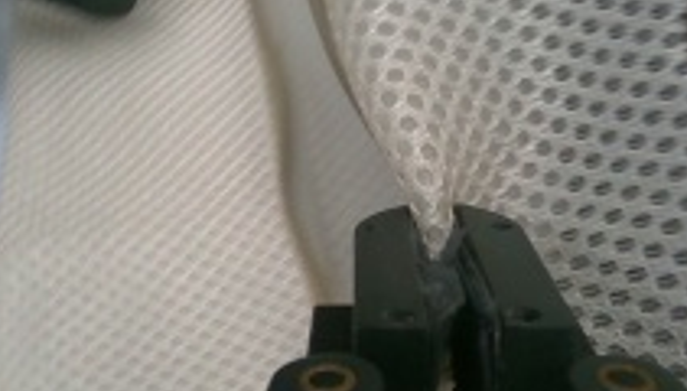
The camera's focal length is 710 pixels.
### The point at x=519, y=356 or the point at x=239, y=73: which one is nearer the camera?
point at x=519, y=356

### Quick one: depth of the point at x=30, y=324, in centimetres? Roughly is fine. Number only.
18

### What's the straight distance from the point at x=125, y=112 over to the point at x=30, y=324, in centimetres? Roughly is fine. Number only.
6

### What distance is the point at x=555, y=324 from the camera at, in centimetres? Roughly is fine. Number only.
8

